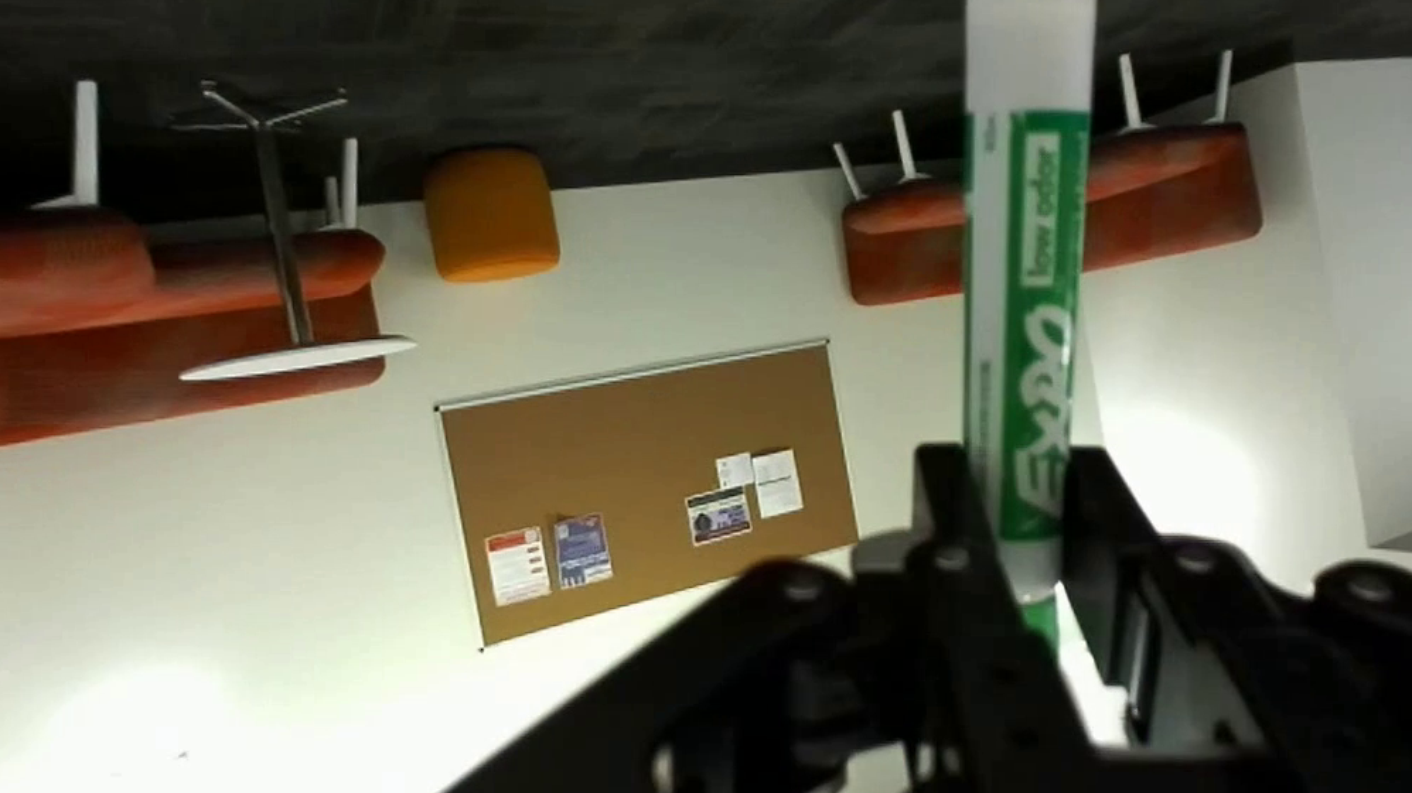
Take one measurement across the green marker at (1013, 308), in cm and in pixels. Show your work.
True span ≈ 1.5 cm
Opposite edges: (966, 306), (1075, 311)
Span in pixels = √((1075 − 966)² + (311 − 306)²) = 109 px
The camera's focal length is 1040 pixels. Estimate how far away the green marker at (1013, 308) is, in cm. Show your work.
Depth = focal length × true span / span in pixels = 1040 × 1.5 / 109 = 14.3 cm
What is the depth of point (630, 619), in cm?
427.3
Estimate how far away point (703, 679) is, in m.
0.10
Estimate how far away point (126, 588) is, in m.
3.54
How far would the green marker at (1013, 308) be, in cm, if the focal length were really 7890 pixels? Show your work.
Depth = focal length × true span / span in pixels = 7890 × 1.5 / 109 = 108.6 cm
